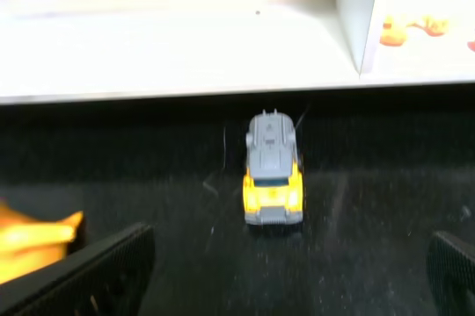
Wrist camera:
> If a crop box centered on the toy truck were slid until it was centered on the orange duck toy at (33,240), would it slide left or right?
left
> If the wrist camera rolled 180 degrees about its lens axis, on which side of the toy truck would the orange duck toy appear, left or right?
right
